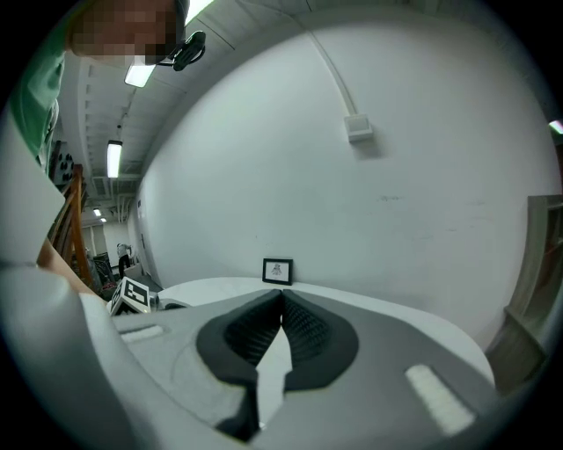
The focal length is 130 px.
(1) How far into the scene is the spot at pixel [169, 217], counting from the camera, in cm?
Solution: About 117.1 cm.
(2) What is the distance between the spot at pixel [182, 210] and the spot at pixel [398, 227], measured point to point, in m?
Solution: About 1.418 m.
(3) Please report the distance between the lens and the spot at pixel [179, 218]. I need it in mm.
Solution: About 1035 mm.
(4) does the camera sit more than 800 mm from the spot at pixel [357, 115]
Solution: No.
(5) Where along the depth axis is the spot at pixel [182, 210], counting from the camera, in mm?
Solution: About 993 mm.
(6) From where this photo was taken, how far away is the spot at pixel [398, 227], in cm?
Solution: About 37.1 cm.
